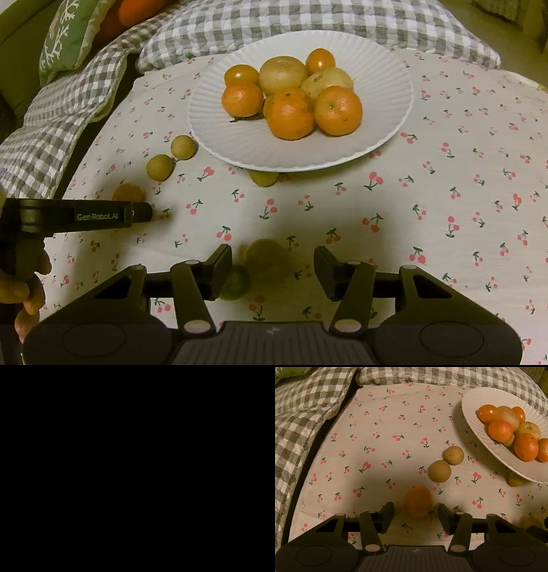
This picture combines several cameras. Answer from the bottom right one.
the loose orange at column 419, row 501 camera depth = 14.2 cm
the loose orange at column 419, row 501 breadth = 3.0 cm
